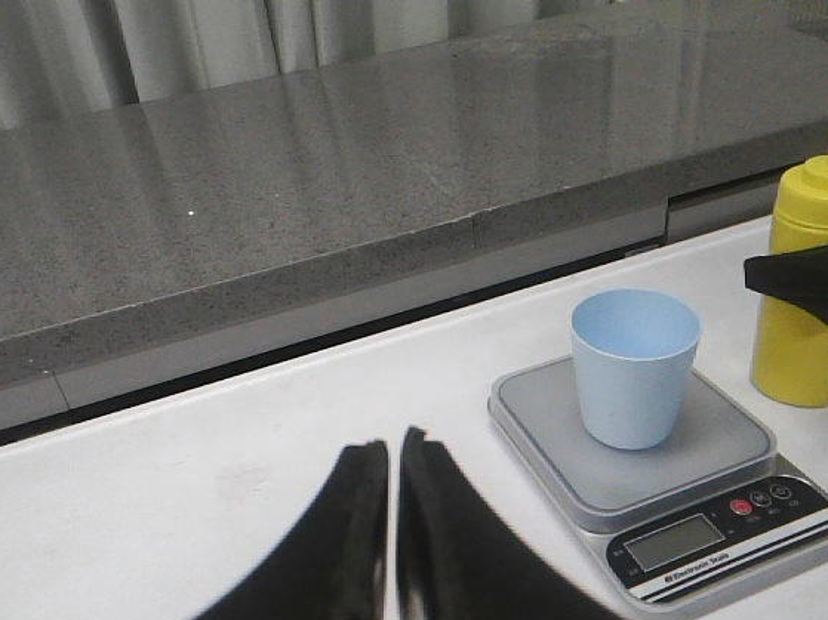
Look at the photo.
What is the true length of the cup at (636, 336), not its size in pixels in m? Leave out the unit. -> 0.101
